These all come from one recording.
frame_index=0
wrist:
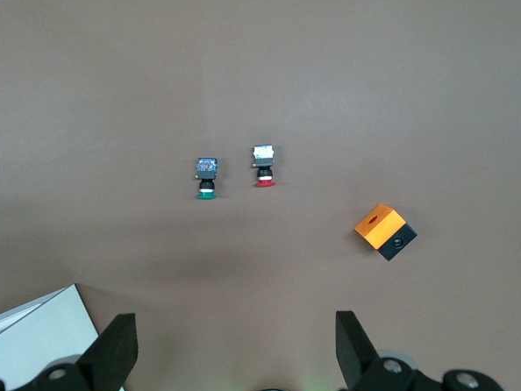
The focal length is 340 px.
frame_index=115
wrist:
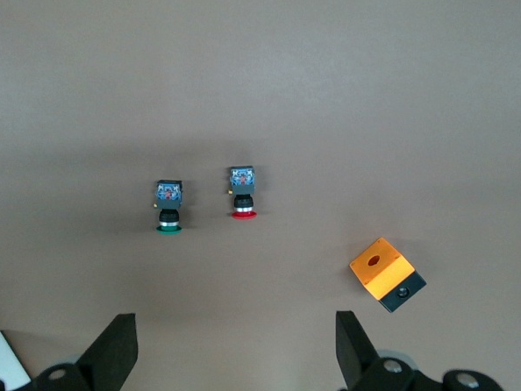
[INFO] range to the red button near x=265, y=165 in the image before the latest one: 25.4 in
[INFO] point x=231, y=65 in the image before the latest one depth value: 25.4 in
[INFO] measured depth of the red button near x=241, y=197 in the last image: 20.0 in
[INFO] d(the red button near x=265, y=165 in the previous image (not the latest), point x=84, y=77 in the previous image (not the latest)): 15.5 in
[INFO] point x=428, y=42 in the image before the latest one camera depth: 24.9 in
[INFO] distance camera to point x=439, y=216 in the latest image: 22.0 in
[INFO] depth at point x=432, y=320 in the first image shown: 27.8 in
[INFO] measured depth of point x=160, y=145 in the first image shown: 26.3 in
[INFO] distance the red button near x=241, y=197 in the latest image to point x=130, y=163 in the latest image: 6.9 in
